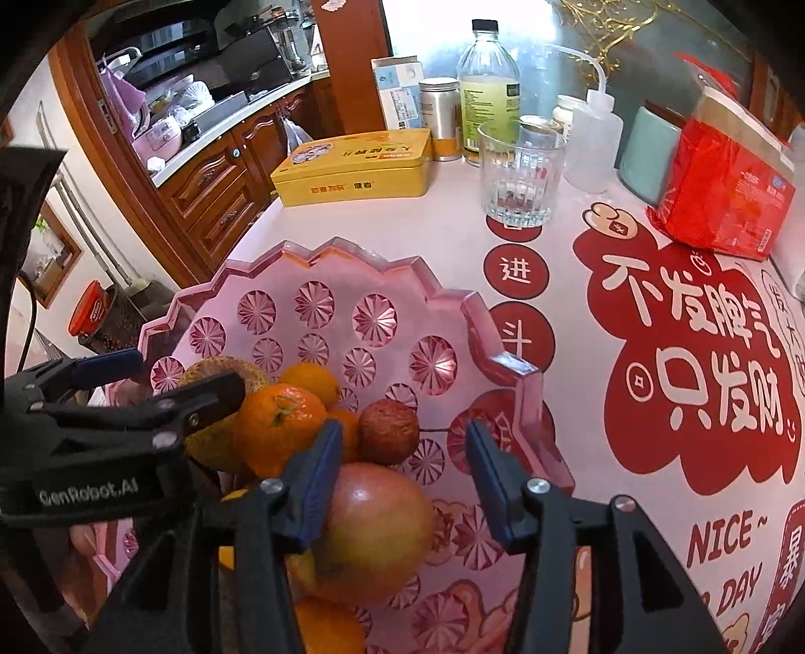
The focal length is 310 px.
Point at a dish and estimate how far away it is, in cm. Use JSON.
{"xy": [322, 252], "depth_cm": 17.1}
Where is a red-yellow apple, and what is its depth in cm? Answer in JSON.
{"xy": [378, 534], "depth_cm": 9.3}
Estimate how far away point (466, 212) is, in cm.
28.3
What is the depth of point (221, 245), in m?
1.036
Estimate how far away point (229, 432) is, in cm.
12.7
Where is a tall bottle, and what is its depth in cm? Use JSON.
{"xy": [488, 91], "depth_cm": 23.6}
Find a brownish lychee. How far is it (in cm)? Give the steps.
Pixel: (388, 430)
Edges: (357, 432), (419, 432)
Size in the image = 419 - 357 = 62 px
Real size: about 2.9 cm
Depth = focal length * real size / size in the image = 310 * 2.9 / 62 = 14.5 cm
